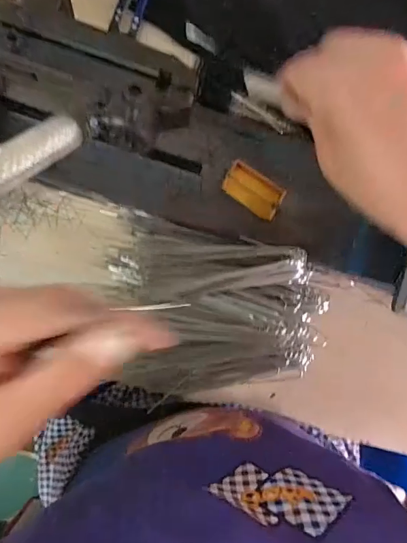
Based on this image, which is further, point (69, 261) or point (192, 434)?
point (69, 261)

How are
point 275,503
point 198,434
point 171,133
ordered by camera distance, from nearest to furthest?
point 275,503, point 198,434, point 171,133

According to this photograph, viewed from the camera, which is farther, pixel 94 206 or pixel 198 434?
pixel 94 206

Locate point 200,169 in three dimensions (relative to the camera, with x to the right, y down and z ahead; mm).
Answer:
(-2, -87, 371)

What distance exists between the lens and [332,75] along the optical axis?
0.210 metres

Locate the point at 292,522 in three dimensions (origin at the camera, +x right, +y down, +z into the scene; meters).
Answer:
(0.048, 0.134, 0.201)

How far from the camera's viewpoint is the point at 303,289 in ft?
1.211

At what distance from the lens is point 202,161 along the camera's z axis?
0.370 metres

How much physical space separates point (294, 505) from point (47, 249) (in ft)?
1.015

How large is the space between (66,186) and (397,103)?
0.968 feet

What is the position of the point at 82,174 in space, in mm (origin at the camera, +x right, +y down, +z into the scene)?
(-111, -86, 392)

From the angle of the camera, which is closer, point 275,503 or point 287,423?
point 275,503

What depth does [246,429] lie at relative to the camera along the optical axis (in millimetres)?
289

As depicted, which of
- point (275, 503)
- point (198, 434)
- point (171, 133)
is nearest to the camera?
point (275, 503)

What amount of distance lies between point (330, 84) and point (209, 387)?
0.278 meters

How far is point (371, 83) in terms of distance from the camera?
0.200 metres

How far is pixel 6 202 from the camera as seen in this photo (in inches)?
15.41

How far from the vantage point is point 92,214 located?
0.397 m

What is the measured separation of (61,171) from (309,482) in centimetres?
33.4

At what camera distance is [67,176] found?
0.395 meters

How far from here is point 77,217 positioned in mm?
399

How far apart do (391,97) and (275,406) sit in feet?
0.995
